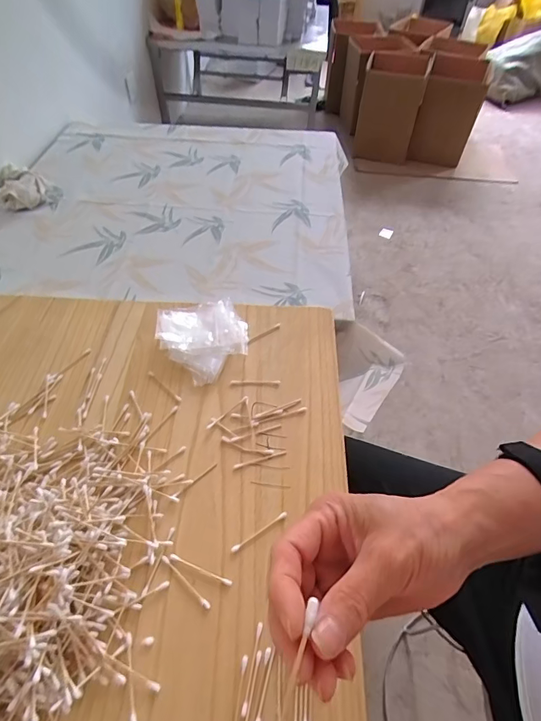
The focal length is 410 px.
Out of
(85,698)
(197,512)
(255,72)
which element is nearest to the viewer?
(85,698)

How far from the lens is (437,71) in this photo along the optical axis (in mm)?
1621

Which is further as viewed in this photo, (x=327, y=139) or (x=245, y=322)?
(x=327, y=139)

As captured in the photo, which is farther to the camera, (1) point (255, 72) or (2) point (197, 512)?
(1) point (255, 72)

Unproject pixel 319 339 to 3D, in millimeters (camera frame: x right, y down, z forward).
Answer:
(76, -32, 629)

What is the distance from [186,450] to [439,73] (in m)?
1.86

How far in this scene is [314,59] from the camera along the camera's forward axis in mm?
1800

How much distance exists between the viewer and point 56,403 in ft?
1.80

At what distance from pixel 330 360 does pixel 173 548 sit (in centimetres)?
32.5

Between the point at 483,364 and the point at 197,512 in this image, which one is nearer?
the point at 197,512

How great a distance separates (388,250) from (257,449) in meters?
1.19

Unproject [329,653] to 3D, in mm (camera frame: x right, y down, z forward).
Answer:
(26, 128, 178)

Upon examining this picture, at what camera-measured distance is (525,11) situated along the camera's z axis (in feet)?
6.55

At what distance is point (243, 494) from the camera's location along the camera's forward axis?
0.48 m

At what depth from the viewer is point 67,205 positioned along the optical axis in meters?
0.90

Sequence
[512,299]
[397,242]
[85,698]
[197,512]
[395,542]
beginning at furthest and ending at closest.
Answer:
[397,242] > [512,299] > [197,512] > [85,698] > [395,542]

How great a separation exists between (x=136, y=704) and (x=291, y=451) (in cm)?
28.4

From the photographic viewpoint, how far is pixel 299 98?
2.38 m

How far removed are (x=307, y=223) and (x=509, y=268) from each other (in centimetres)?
94.8

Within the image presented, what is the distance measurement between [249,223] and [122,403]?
51.1 centimetres

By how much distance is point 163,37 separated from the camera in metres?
1.86

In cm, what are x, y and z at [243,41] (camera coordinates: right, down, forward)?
(-12.6, -151.2, 193.4)

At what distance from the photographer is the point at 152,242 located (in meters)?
0.82
